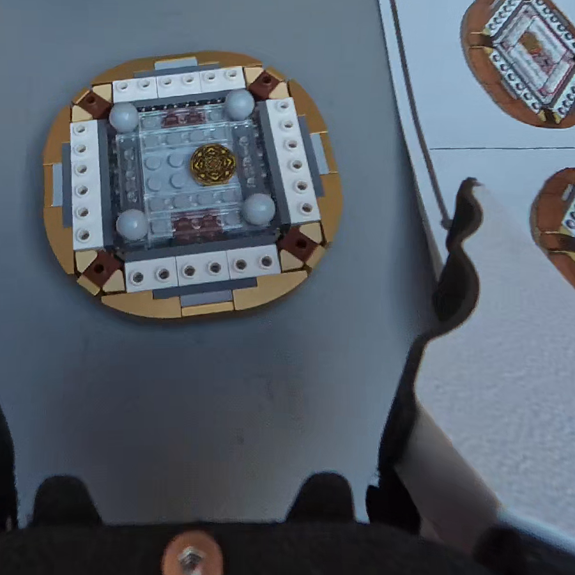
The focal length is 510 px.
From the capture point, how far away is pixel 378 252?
18.8cm

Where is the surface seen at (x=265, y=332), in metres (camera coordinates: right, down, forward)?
(-0.009, 0.014, 0.175)

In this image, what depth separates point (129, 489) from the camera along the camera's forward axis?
0.158 m

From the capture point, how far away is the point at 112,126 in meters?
0.165

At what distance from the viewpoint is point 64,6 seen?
198 mm

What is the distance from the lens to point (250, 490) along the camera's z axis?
163 mm

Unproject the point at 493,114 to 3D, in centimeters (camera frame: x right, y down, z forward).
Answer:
(7.7, -6.9, 20.7)

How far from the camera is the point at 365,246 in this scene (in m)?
0.188

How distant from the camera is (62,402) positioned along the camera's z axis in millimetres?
161

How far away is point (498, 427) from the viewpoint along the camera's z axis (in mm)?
76

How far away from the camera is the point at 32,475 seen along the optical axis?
6.09 inches

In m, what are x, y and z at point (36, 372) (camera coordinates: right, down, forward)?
(-0.082, 0.027, 0.161)
